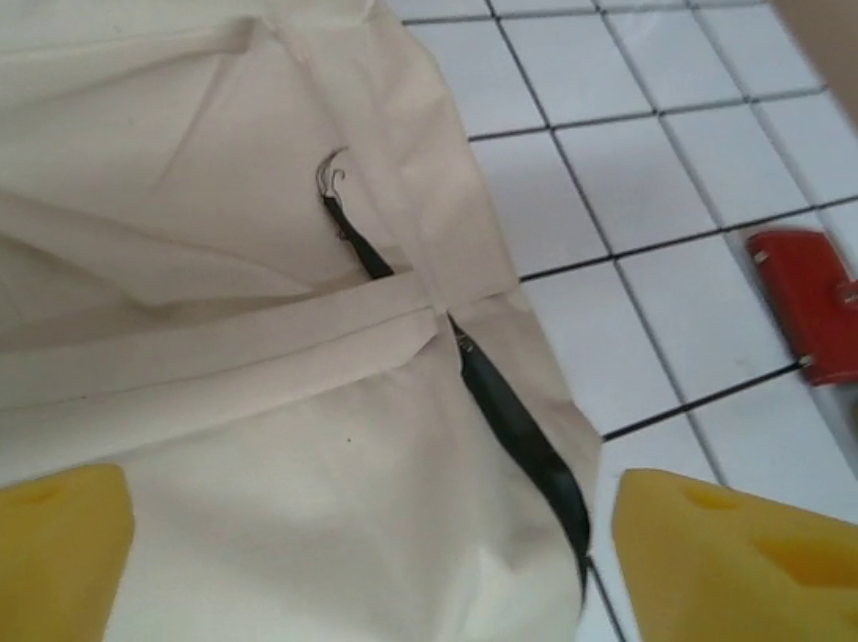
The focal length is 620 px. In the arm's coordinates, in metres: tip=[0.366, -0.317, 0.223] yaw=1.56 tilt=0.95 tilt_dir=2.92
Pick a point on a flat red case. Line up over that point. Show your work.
Flat red case: pixel (816, 302)
Where the gripper would land: (254, 541)
Error right in the image: about 0.359 m
Error up in the image: about 0.153 m
Image right, in the arm's axes = (cos(yaw), sin(yaw)) = (cos(1.56), sin(1.56)) = (0.011, 1.000)
Image up, in the arm's axes = (-sin(yaw), cos(yaw)) = (-1.000, 0.011)
Move = error right * image right + error up * image up = 0.359 * (0.011, 1.000) + 0.153 * (-1.000, 0.011) = (-0.149, 0.361) m
Goal = tip + move = (0.366, -0.317) + (-0.149, 0.361) = (0.217, 0.044) m
Length of the move = sqrt((-0.149)^2 + 0.361^2) = 0.391 m
Already lined up (within 0.02 m)? 0.391 >= 0.02, so no
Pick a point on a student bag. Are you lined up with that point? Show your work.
Student bag: pixel (181, 204)
Where the gripper would land: (254, 541)
Error right in the image: about -0.042 m
Error up in the image: about 0.134 m
Image right, in the arm's axes = (cos(yaw), sin(yaw)) = (cos(1.56), sin(1.56)) = (0.011, 1.000)
Image up, in the arm's axes = (-sin(yaw), cos(yaw)) = (-1.000, 0.011)
Move = error right * image right + error up * image up = -0.042 * (0.011, 1.000) + 0.134 * (-1.000, 0.011) = (-0.134, -0.041) m
Goal = tip + move = (0.366, -0.317) + (-0.134, -0.041) = (0.232, -0.358) m
Length of the move = sqrt((-0.134)^2 + (-0.041)^2) = 0.140 m
Lined up (within 0.02 m)? 0.140 >= 0.02, so no
